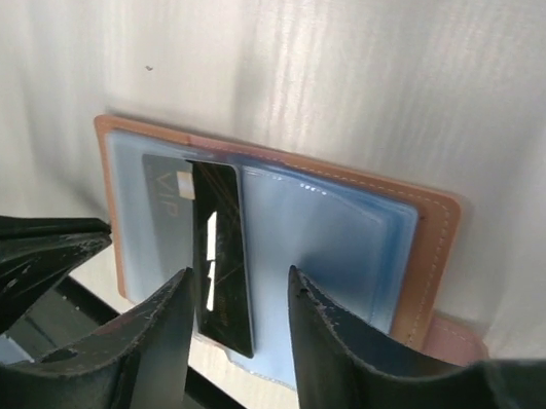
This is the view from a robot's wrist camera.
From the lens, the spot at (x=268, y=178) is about 0.140m away.
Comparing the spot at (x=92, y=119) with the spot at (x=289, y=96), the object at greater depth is the spot at (x=92, y=119).
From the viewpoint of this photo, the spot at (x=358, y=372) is 0.063m away.
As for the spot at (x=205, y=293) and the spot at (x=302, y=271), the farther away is the spot at (x=205, y=293).
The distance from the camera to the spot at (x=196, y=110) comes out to 0.157m.
